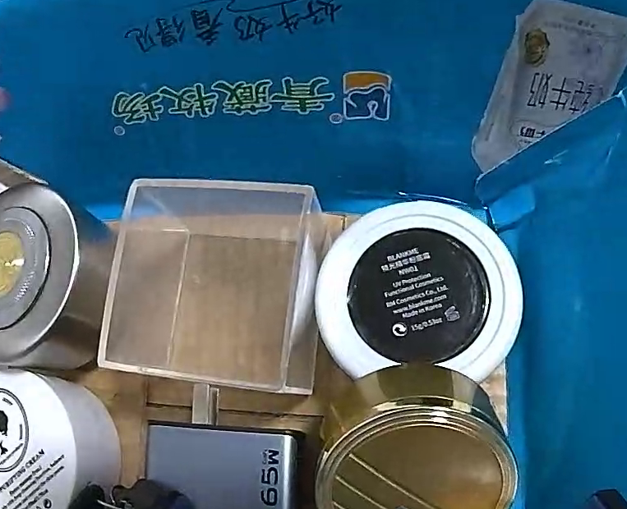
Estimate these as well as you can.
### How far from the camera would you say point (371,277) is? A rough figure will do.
179 millimetres

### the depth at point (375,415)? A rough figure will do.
139 millimetres

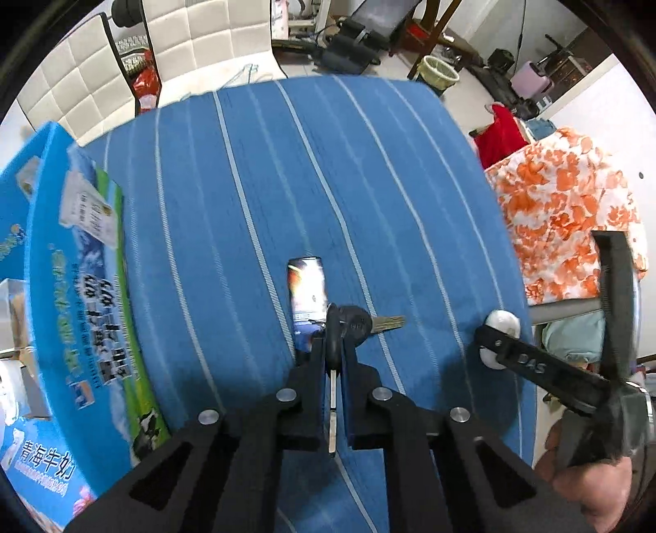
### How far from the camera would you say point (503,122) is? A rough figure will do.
981 millimetres

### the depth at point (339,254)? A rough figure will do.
196 millimetres

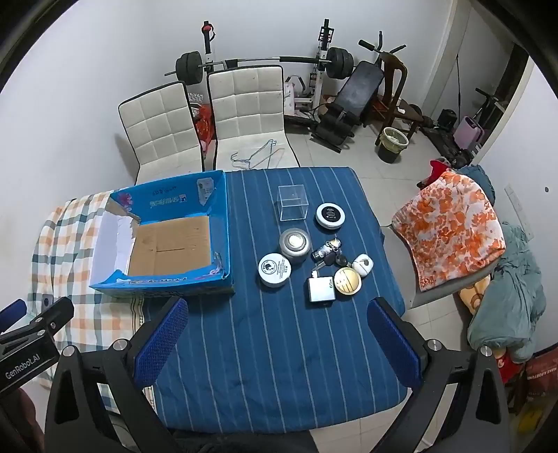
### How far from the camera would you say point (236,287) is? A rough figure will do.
466 millimetres

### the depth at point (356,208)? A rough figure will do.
574 millimetres

